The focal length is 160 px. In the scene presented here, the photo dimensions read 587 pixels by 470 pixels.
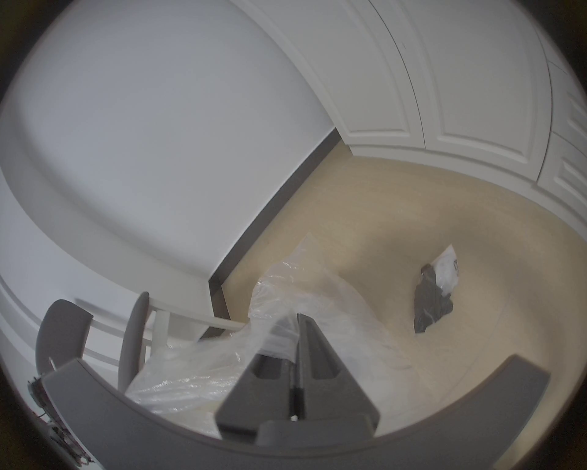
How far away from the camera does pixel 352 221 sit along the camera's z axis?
1.879 feet

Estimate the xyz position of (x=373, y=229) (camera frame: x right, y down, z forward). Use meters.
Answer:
(0.272, -0.021, 0.501)

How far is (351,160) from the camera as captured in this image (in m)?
0.754

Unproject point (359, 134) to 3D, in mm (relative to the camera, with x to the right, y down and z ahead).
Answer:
(287, -443, 588)

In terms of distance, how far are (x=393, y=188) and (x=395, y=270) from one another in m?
0.316

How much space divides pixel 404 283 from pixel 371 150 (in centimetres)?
59.4

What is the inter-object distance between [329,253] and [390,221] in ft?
0.787

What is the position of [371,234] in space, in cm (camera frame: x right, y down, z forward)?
(26.3, -0.5, 49.8)

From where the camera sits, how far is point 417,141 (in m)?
0.408

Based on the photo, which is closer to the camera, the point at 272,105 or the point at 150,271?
the point at 150,271

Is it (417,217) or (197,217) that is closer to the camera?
(417,217)

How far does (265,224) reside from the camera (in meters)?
0.895

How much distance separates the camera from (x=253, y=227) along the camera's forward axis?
865 mm

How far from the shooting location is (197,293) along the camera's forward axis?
687 millimetres

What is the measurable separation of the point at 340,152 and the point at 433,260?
2.518 ft

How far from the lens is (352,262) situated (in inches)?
19.41

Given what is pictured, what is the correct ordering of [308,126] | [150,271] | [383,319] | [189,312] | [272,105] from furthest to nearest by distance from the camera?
[308,126] > [272,105] > [150,271] > [189,312] > [383,319]

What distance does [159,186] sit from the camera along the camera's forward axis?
1.777ft

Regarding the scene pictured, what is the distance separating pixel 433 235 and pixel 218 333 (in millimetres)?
969

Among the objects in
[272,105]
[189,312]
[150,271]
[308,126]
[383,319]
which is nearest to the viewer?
[383,319]

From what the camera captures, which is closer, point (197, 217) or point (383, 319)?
point (383, 319)

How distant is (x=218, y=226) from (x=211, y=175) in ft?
0.842

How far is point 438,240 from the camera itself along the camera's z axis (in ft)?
1.139
